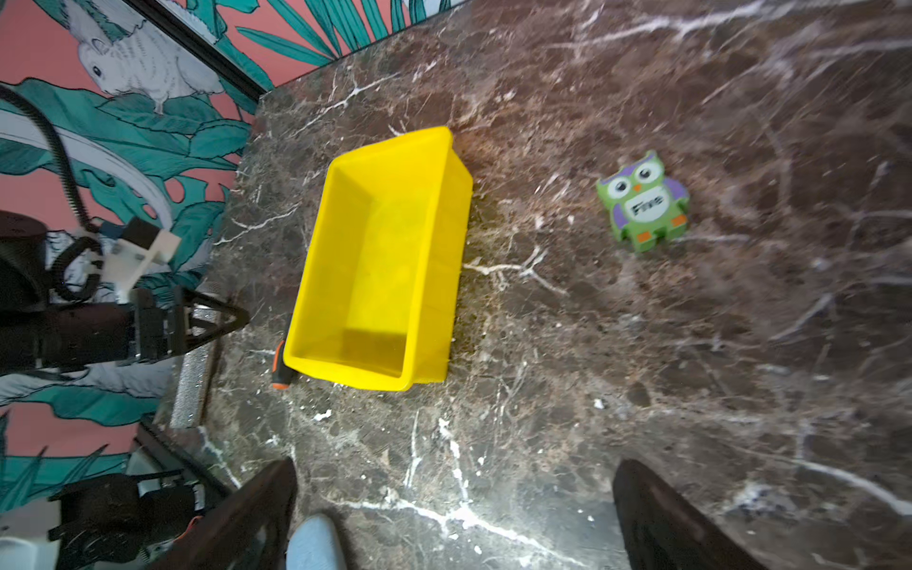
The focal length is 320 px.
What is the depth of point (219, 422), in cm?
51.2
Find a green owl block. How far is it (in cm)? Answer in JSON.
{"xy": [641, 203], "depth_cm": 25.9}
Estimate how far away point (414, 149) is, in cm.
33.4
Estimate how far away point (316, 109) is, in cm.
60.0
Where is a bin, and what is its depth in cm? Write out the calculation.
Position in the image: (444, 247)
Edge pixels: (357, 388), (392, 139)
Size in pixels = √((392 - 357)² + (388 - 139)²) = 251 px
Physical size ≈ 24.4 cm
Depth = focal length · physical size / size in pixels = 320 · 24.4 / 251 = 31.1 cm
